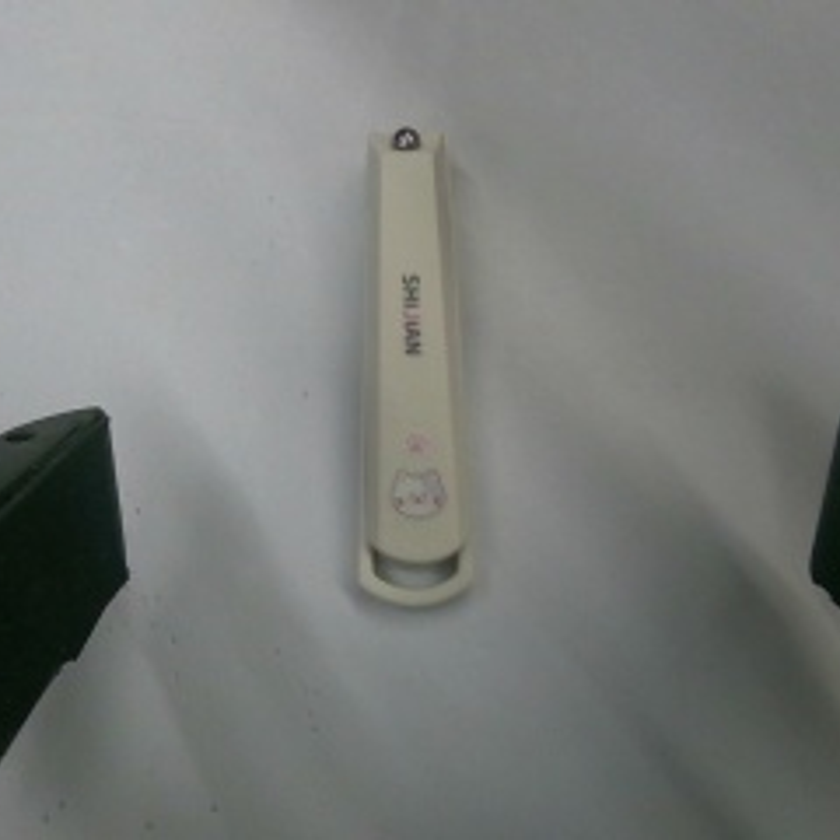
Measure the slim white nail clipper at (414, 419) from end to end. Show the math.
Real size ≈ 7.0 cm
Edges: (414, 131), (414, 603)
Size in pixels = 603 - 131 = 472 px
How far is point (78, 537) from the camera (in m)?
0.08
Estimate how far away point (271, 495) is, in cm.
11.0
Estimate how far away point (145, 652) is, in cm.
10.2
